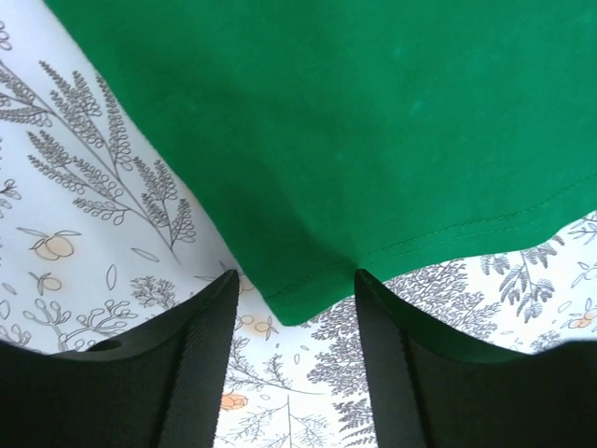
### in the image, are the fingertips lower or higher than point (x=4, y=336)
higher

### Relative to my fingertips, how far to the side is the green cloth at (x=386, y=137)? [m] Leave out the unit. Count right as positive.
0.030

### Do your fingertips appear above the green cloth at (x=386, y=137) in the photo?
no

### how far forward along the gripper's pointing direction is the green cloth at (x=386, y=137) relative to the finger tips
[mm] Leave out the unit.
18

